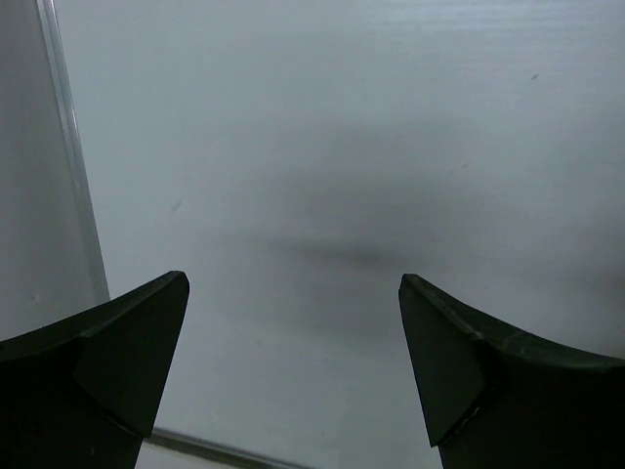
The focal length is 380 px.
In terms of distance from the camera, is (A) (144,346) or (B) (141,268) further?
(B) (141,268)

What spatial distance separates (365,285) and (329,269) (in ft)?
0.098

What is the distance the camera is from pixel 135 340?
106 mm

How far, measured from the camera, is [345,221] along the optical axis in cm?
27.8

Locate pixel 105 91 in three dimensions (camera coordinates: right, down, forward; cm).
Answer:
(-15.7, -11.6, 30.0)

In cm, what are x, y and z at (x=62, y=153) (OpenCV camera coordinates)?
(-21.6, -7.5, 33.9)

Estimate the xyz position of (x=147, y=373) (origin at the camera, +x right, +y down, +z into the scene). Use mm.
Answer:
(-47, 41, 115)

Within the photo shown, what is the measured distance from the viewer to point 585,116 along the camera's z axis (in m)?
0.216

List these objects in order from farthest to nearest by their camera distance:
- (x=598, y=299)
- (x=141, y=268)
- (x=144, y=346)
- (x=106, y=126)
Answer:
(x=141, y=268) → (x=106, y=126) → (x=598, y=299) → (x=144, y=346)

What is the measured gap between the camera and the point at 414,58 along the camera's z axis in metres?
0.231

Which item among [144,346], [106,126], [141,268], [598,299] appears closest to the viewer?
[144,346]

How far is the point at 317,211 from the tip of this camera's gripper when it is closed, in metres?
0.138

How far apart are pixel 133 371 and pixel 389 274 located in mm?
208

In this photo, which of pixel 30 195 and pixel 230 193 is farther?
pixel 30 195

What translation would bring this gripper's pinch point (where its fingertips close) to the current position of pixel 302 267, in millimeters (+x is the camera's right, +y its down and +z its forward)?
(3, 6, 151)

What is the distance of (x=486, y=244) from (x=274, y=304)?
16.8 centimetres

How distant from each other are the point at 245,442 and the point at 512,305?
0.939ft

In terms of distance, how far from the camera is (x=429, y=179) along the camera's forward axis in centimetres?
25.2

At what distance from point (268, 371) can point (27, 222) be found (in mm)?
264

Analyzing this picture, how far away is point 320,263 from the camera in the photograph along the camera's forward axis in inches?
11.61

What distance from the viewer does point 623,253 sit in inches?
9.19

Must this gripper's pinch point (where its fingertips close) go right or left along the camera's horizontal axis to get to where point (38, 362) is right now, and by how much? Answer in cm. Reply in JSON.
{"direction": "left", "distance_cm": 4.3}

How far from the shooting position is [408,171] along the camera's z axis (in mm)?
254

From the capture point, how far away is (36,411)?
0.069 meters

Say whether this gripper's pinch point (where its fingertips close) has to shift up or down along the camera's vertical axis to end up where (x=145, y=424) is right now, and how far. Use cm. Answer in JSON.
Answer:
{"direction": "down", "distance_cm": 3.9}

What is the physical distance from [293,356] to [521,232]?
0.203 metres

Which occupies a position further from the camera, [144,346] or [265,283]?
[265,283]
